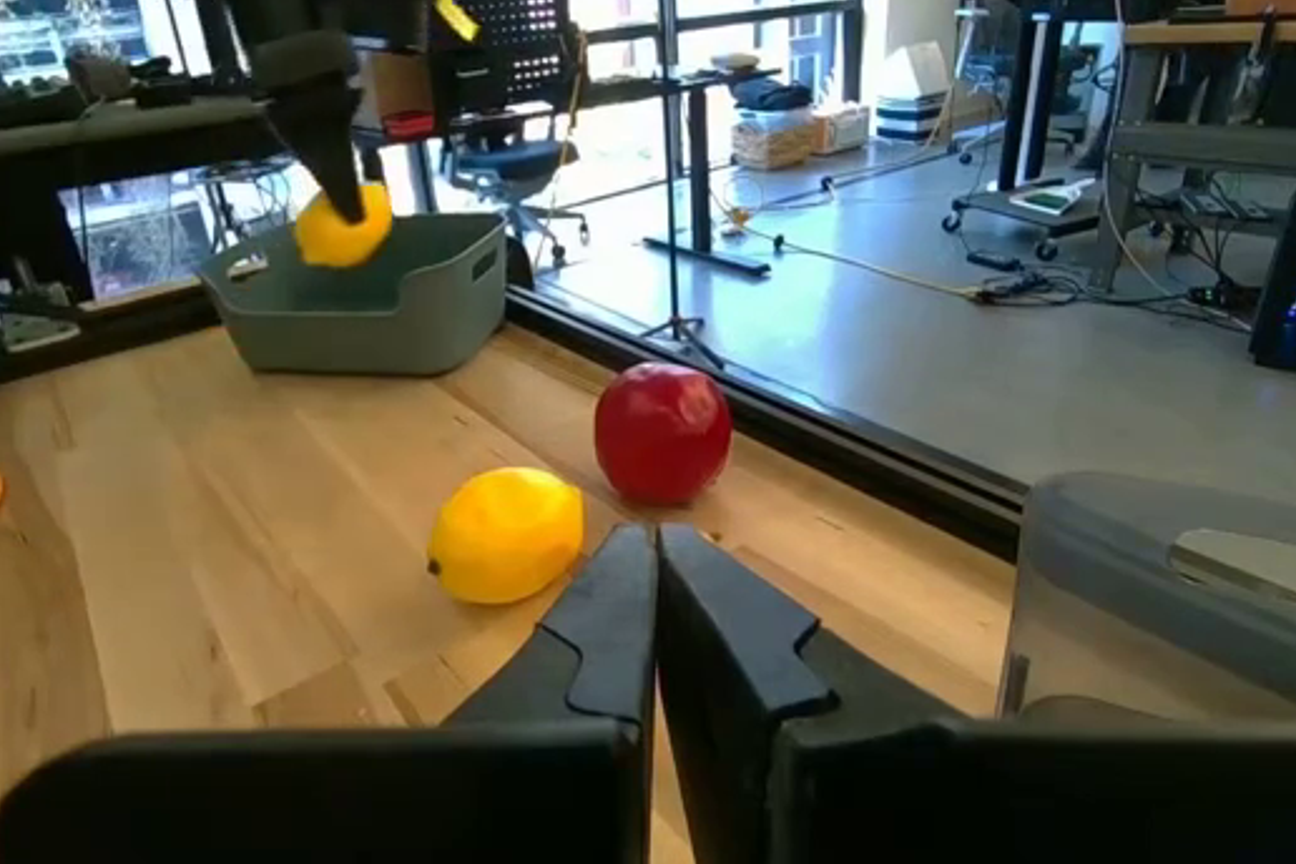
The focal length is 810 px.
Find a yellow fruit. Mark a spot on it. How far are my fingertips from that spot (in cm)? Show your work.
Where the fingertips would meet: at (667, 555), depth ≈ 10.9 cm
Yellow fruit: at (508, 531), depth ≈ 31.7 cm
Ahead = object depth - fingertip depth = 31.7 - 10.9 = 20.8 cm
Right of the fingertips ≈ -4.2 cm
Down from the fingertips ≈ 2.6 cm
Distance = sqrt(ahead^2 + right^2 + down^2) = sqrt(20.8^2 + (-4.2)^2 + 2.6^2) = 21.4 cm
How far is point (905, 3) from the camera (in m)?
4.671
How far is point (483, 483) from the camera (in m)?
0.332
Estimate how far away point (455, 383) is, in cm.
54.2
